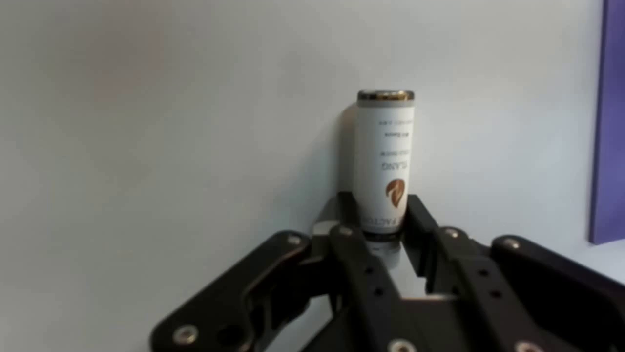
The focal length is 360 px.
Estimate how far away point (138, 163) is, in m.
0.16
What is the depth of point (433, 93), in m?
0.17
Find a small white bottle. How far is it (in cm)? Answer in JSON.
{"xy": [385, 120], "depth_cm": 14.1}
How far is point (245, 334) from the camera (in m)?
0.08
